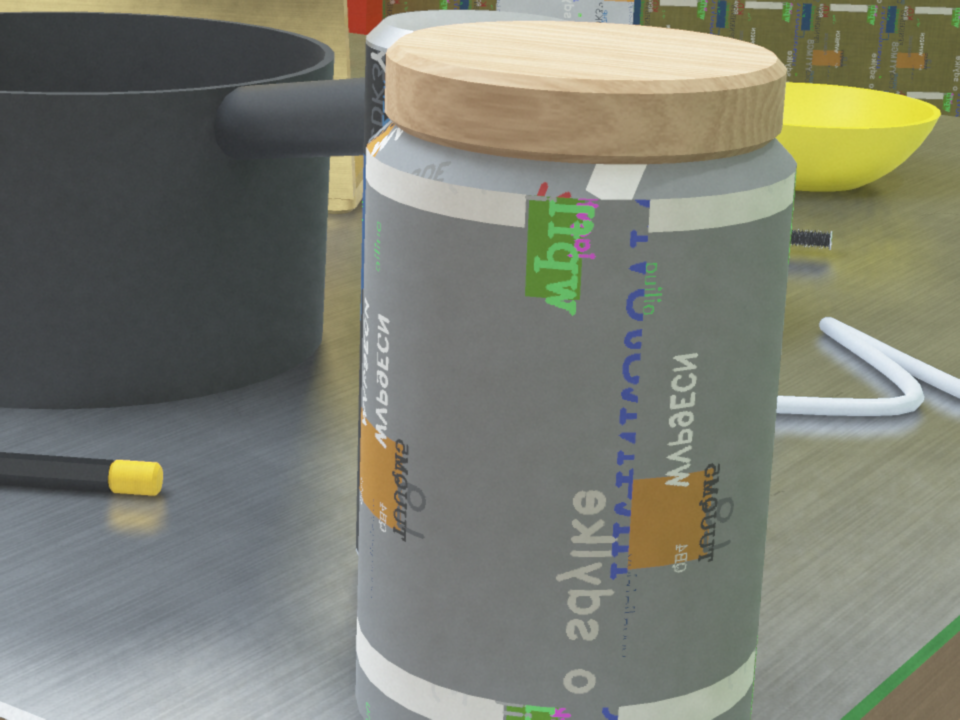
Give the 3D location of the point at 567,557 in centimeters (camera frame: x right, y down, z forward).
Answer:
(1.6, 3.6, 37.8)

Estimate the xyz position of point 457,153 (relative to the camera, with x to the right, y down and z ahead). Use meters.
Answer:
(-0.004, -0.037, 0.369)

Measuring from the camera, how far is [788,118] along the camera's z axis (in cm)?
101.2

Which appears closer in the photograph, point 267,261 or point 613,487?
point 613,487

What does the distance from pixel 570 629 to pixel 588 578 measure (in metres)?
0.011

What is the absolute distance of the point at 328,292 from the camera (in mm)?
750

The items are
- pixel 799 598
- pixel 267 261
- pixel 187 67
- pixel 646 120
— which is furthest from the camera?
pixel 187 67

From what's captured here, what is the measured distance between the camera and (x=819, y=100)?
1.013 meters

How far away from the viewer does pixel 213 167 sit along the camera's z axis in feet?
2.002

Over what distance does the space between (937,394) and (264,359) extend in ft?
0.704

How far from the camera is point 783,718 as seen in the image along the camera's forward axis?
0.439 meters

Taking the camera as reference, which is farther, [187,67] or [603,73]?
[187,67]

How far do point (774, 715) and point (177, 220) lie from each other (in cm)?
25.5

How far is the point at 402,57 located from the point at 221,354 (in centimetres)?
26.6

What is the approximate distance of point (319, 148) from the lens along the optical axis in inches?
22.91

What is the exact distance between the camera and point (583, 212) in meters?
0.359

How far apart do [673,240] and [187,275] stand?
28.0 centimetres

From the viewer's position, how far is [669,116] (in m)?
0.360

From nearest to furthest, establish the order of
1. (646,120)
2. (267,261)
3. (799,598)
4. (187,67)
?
1. (646,120)
2. (799,598)
3. (267,261)
4. (187,67)

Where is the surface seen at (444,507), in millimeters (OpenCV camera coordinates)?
(-7, 27, 383)

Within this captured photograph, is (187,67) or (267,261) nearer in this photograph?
(267,261)

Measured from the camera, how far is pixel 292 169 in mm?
638
